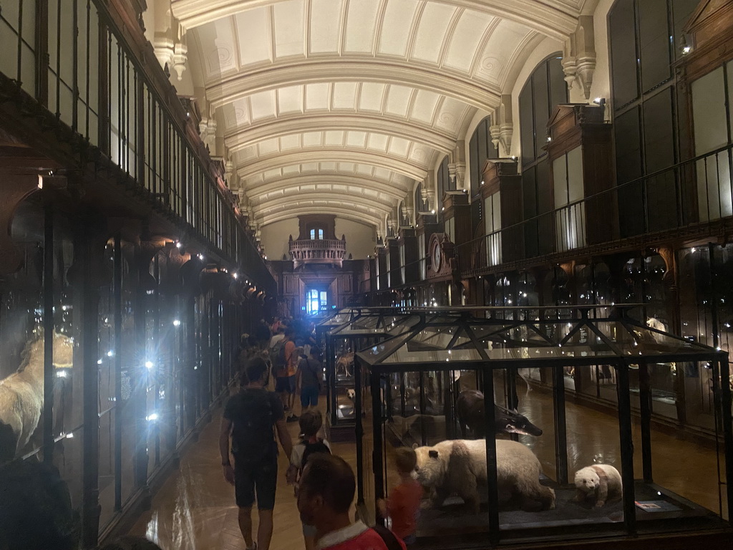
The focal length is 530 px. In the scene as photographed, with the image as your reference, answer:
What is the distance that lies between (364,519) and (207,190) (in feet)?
22.3

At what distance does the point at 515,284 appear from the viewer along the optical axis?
42.5ft

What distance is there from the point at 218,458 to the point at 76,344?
11.2 ft

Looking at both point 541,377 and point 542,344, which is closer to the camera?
point 542,344

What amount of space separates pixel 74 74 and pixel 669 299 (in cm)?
771

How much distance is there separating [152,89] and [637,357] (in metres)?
4.58

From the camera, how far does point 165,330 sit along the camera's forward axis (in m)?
6.33

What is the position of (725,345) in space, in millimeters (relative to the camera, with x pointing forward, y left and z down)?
(6633, -4510, 886)

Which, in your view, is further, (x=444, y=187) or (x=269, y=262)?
(x=269, y=262)

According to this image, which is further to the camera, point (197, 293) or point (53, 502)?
point (197, 293)

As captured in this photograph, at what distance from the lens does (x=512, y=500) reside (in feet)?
12.7

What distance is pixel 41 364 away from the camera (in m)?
3.27

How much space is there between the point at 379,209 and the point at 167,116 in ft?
94.5

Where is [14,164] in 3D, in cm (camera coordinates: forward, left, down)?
(232, 155, -49)

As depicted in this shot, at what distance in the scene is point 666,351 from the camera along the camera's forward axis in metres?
3.73

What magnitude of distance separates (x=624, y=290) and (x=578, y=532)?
6085 millimetres

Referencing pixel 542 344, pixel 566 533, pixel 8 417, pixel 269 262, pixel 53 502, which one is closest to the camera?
pixel 53 502

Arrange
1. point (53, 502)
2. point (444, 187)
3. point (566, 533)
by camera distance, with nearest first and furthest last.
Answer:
1. point (53, 502)
2. point (566, 533)
3. point (444, 187)

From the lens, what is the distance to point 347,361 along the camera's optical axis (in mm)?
11336

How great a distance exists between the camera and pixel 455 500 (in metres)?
4.00

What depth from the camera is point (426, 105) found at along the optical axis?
63.7 ft

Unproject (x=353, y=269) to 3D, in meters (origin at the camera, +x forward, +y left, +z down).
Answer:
(38.22, 0.91, -0.39)

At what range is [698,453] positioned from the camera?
645cm
